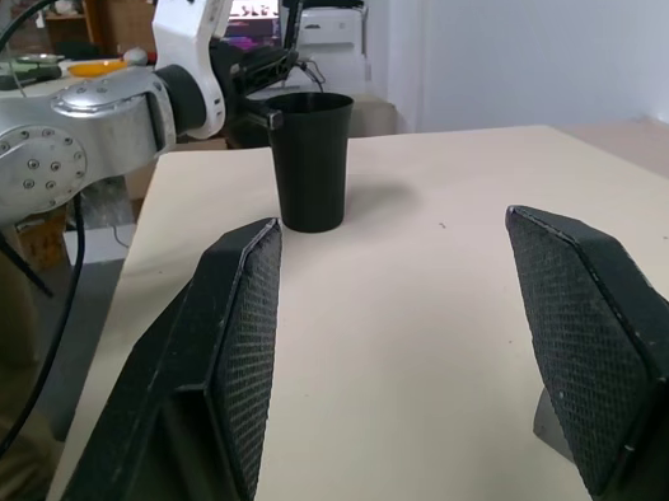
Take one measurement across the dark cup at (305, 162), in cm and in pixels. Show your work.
True size ~ 6.6 cm
Opposite edges: (274, 162), (346, 162)
Size in pixels = 346 - 274 = 72 px
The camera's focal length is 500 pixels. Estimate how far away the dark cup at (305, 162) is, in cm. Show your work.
Depth = focal length * true size / size in pixels = 500 * 6.6 / 72 = 45.8 cm
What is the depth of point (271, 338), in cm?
8.7
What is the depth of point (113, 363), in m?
0.30
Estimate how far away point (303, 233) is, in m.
0.46
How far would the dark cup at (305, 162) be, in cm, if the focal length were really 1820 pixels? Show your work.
Depth = focal length * true size / size in pixels = 1820 * 6.6 / 72 = 166.8 cm
